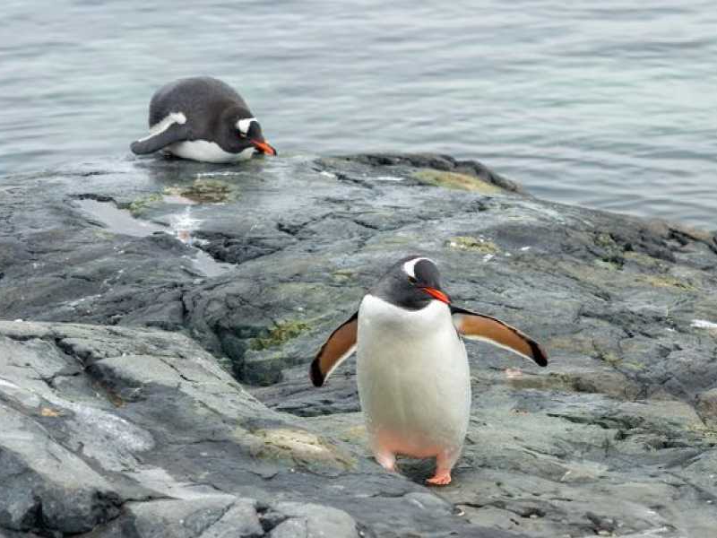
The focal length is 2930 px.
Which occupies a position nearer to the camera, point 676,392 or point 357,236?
point 676,392

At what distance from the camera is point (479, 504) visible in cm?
1140

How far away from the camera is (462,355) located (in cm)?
1302

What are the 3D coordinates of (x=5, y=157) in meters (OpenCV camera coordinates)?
(-4.19, -1.32, 34.83)

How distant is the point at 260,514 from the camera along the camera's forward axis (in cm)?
901

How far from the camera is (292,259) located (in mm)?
18423

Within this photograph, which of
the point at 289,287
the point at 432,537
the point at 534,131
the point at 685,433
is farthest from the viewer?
the point at 534,131

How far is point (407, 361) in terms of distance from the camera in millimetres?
12632

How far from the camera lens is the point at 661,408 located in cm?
1496

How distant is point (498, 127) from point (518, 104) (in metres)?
1.58

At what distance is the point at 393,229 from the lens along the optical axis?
65.6 feet

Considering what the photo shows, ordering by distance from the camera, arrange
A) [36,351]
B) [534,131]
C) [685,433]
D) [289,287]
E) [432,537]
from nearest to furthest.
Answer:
[432,537], [36,351], [685,433], [289,287], [534,131]

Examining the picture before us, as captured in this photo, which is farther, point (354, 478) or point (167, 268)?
point (167, 268)

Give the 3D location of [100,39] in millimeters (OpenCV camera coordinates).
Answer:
(-3884, -3451, 44200)

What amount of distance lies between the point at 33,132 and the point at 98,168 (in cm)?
1379

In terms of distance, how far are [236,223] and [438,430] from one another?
24.1ft

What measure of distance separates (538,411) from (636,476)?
173 centimetres

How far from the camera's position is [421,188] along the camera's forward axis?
2256cm

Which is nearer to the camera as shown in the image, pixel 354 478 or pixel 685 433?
pixel 354 478

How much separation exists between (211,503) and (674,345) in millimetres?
8517

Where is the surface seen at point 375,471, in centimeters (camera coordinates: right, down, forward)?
(6, 75, 1089)

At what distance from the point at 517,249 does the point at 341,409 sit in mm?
4791

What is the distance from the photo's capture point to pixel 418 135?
36060 millimetres
